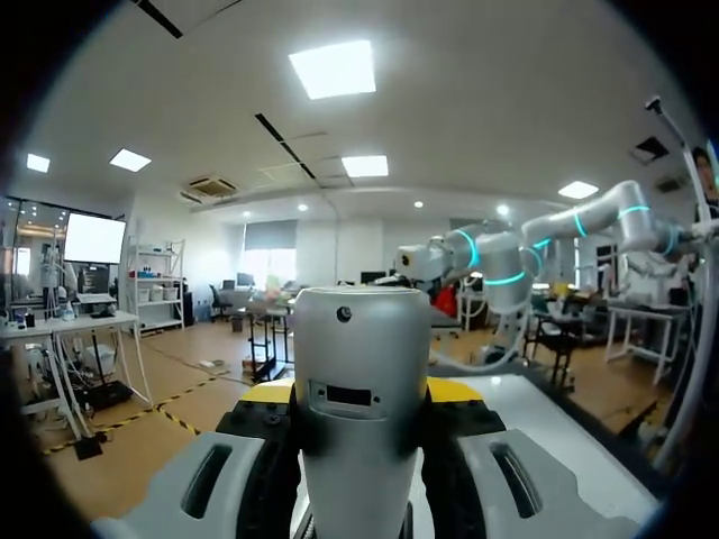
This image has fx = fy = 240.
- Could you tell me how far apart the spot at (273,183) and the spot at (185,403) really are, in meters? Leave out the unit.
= 3.444
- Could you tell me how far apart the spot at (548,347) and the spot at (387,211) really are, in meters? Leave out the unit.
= 3.885
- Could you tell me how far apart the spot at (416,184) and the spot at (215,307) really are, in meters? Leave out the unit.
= 4.927
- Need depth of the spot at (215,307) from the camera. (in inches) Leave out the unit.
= 183.3
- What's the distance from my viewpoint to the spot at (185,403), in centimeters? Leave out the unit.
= 132.2
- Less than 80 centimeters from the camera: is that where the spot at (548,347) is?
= no
